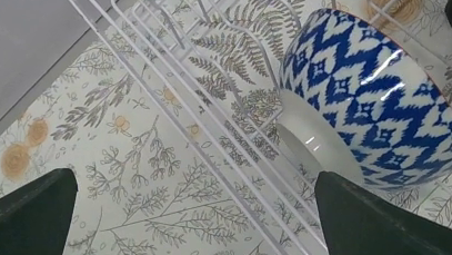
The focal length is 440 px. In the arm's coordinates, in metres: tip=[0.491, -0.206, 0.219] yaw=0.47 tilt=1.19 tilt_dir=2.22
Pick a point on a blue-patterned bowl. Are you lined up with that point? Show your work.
Blue-patterned bowl: at (364, 117)
Spot straight below the gripper: (305, 218)
Gap right in the picture ≈ 0.053 m
Gap up in the picture ≈ 0.037 m
Picture right, in the arm's axes = (cos(yaw), sin(yaw)) = (cos(0.47), sin(0.47)) = (0.892, 0.453)
Picture up, in the arm's axes = (-sin(yaw), cos(yaw)) = (-0.453, 0.892)
Move = gap right · picture right + gap up · picture up = 0.053 · (0.892, 0.453) + 0.037 · (-0.453, 0.892) = (0.031, 0.057) m
Goal = tip + move = (0.491, -0.206) + (0.031, 0.057) = (0.522, -0.149) m
Length of the move = √(0.031² + 0.057²) = 0.065 m
Lined up (within 0.02 m)? 0.065 ≥ 0.02, so no
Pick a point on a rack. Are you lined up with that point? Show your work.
Rack: at (167, 35)
Spot straight below the gripper: (305, 218)
Gap right in the picture ≈ -0.119 m
Gap up in the picture ≈ 0.172 m
Picture right, in the arm's axes = (cos(yaw), sin(yaw)) = (cos(0.47), sin(0.47)) = (0.892, 0.453)
Picture up, in the arm's axes = (-sin(yaw), cos(yaw)) = (-0.453, 0.892)
Move = gap right · picture right + gap up · picture up = -0.119 · (0.892, 0.453) + 0.172 · (-0.453, 0.892) = (-0.184, 0.100) m
Goal = tip + move = (0.491, -0.206) + (-0.184, 0.100) = (0.307, -0.106) m
Length of the move = √((-0.184)² + 0.100²) = 0.209 m
Lined up (within 0.02 m)? 0.209 ≥ 0.02, so no
